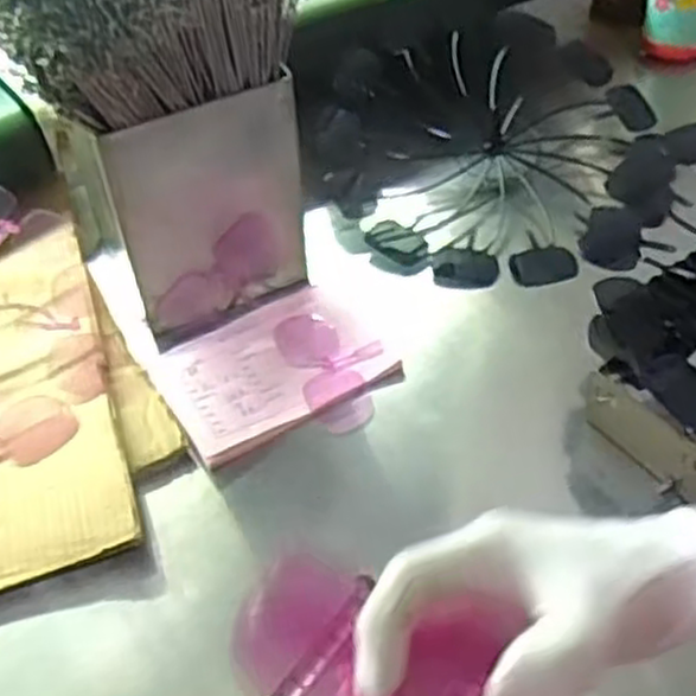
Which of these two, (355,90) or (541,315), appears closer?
(541,315)

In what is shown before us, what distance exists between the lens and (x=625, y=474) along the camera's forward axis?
65.7 centimetres

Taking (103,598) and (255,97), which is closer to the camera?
(103,598)

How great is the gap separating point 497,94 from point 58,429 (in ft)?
1.775

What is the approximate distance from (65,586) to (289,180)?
0.358 meters

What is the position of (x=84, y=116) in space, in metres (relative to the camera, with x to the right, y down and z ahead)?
(-0.171, -0.150, 0.602)

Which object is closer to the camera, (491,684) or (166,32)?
(491,684)

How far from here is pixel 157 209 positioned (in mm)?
710

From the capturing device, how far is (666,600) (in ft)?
1.168

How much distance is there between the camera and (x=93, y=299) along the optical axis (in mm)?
789

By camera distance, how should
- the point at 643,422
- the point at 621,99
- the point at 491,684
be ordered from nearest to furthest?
the point at 491,684, the point at 643,422, the point at 621,99

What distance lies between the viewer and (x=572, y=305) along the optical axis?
2.516 feet

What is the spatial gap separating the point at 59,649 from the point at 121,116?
0.352 metres

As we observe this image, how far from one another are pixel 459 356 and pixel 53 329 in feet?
1.057

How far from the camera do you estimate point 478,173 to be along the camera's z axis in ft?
2.908

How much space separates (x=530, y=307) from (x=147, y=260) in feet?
1.040

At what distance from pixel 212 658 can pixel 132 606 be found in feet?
0.216

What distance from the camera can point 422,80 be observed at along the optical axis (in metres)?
0.916

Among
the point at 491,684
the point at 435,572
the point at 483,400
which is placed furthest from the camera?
the point at 483,400

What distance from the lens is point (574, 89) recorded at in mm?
948

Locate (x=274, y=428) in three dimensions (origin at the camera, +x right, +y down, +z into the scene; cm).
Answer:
(-5.5, 6.1, 69.5)

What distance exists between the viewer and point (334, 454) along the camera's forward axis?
694 mm

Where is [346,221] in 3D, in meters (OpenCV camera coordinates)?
(-0.001, -0.118, 0.865)
